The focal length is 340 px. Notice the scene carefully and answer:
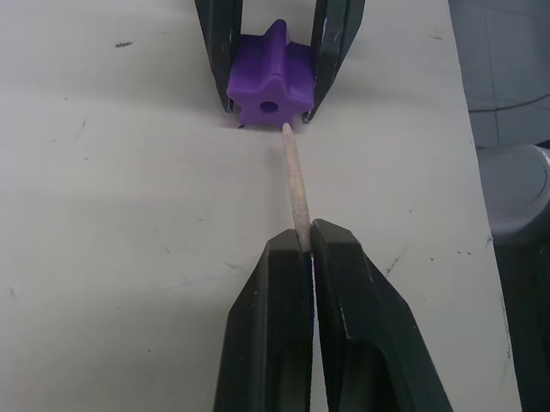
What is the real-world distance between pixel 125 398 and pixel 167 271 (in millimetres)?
38

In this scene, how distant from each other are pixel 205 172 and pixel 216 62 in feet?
0.132

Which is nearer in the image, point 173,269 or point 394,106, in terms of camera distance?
point 173,269

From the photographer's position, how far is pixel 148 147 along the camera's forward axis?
0.130 meters

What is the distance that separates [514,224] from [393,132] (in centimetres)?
20.2

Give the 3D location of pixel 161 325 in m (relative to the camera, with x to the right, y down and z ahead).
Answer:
(-0.035, 0.038, 0.104)

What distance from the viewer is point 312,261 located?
8.7 centimetres

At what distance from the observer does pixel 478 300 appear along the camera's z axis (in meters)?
0.117

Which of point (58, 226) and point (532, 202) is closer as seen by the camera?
point (58, 226)

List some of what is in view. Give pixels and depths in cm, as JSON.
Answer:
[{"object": "purple block", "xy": [268, 83], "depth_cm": 11.6}]

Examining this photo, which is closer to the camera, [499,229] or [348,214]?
[348,214]

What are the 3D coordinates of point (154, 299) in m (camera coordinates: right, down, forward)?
(-0.039, 0.030, 0.108)

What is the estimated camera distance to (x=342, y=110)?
0.481ft

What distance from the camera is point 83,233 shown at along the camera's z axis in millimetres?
114

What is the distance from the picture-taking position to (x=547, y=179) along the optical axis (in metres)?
0.260

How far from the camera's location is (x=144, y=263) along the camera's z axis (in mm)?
112

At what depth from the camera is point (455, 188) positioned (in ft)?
0.447

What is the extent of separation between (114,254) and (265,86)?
7.7cm
